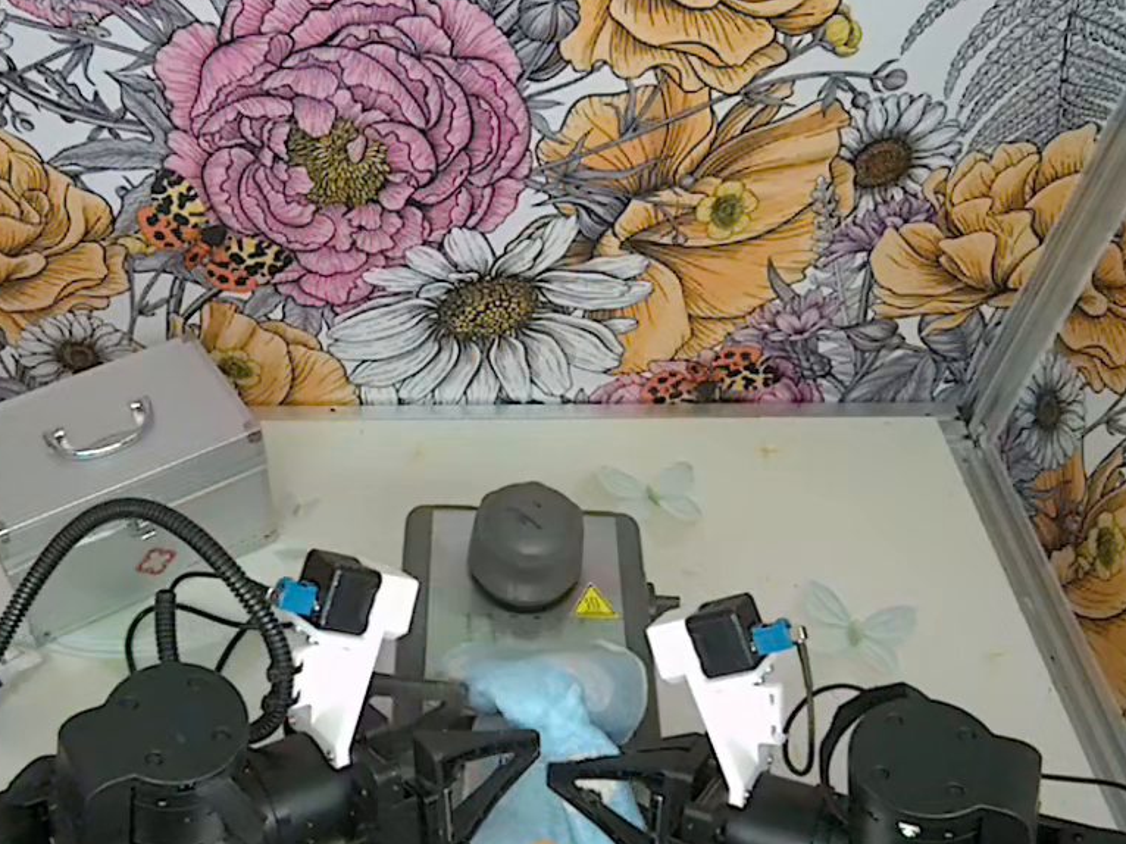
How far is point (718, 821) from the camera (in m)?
0.510
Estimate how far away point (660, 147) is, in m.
1.031
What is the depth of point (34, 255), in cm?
111.7
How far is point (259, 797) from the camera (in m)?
0.496
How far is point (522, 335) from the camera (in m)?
1.201
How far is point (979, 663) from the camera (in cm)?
103.8
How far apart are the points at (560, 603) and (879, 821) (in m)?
0.322
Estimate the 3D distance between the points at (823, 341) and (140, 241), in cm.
73.0
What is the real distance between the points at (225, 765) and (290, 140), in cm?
74.6
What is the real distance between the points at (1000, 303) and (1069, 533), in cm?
24.8
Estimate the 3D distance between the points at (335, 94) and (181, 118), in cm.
14.2
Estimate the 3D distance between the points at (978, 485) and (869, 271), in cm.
26.7
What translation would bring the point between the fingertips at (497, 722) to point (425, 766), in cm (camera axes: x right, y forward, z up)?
-3.9, -8.3, -0.4
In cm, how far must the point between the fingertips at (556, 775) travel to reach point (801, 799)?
13.0
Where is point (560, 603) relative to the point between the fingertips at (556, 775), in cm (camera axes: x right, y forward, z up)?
2.2, 14.8, 8.1
